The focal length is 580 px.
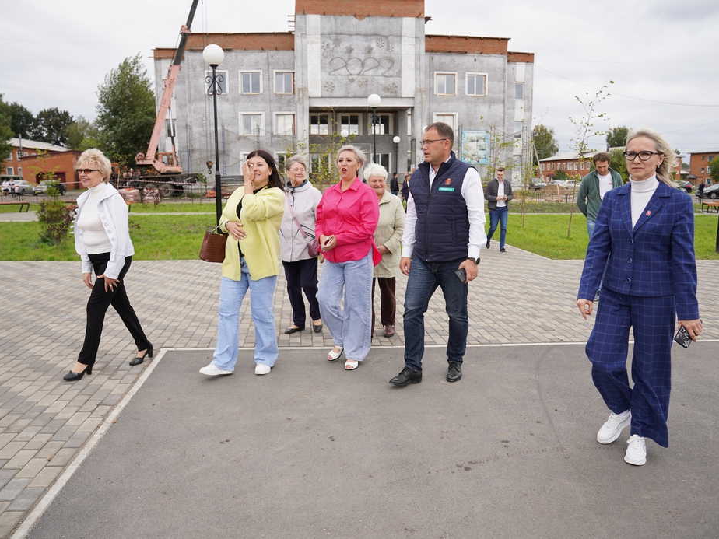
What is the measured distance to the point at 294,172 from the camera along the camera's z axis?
19.1 feet

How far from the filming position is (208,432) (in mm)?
3961

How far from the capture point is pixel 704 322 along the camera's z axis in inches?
272

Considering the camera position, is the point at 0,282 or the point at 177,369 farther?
the point at 0,282

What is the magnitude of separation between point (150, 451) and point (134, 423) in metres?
0.50

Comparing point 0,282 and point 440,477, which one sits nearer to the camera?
point 440,477

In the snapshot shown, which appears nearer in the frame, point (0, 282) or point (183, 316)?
point (183, 316)

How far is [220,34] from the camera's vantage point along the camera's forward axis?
4178 centimetres

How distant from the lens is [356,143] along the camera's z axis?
147 ft

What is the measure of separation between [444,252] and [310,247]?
6.07 feet

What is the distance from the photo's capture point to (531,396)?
458cm

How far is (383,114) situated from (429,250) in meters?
43.9

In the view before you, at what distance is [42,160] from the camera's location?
14.5 metres

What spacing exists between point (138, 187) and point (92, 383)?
3078cm

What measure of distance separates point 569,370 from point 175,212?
22508mm

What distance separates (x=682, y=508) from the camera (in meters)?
3.01

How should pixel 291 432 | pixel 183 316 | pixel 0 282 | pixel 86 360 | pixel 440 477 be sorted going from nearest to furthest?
pixel 440 477 → pixel 291 432 → pixel 86 360 → pixel 183 316 → pixel 0 282

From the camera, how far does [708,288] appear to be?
9.19m

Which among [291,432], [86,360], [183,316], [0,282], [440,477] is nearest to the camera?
[440,477]

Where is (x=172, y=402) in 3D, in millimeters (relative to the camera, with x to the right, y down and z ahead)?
(-1443, 1026, 4498)

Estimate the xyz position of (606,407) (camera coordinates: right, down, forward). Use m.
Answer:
(1.83, 1.03, 4.30)

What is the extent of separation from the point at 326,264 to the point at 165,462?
2333 mm

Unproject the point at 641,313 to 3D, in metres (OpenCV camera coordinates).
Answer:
(1.69, 0.26, 3.46)
